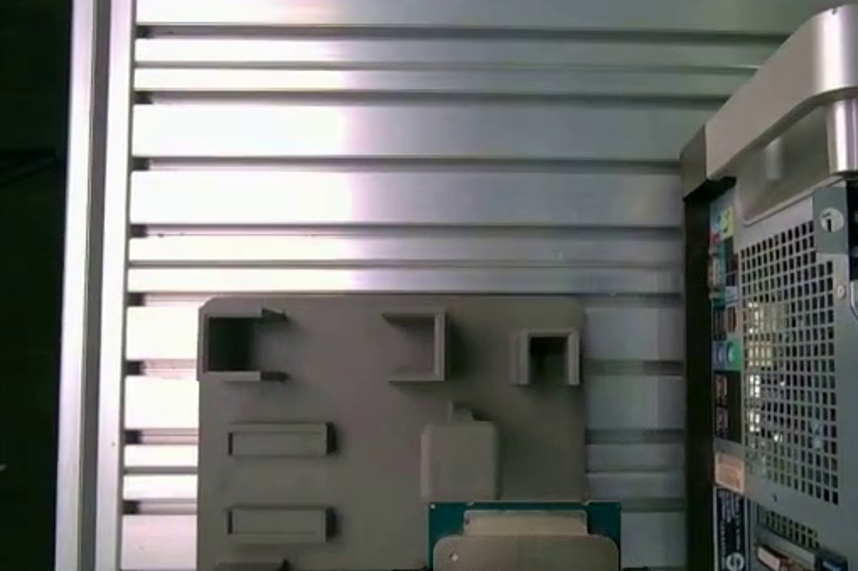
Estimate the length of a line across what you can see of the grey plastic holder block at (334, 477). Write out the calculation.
True span ≈ 21.7 cm
Edges: (199, 477), (584, 477)
Span in pixels = 584 - 199 = 385 px
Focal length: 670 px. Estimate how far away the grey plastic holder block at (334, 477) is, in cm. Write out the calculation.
Distance = focal length · true span / span in pixels = 670 · 21.7 / 385 = 37.8 cm
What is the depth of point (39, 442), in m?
1.206
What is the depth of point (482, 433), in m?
0.242
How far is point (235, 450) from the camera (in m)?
0.366
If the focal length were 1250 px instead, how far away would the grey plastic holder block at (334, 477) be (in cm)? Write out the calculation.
Distance = focal length · true span / span in pixels = 1250 · 21.7 / 385 = 70.5 cm
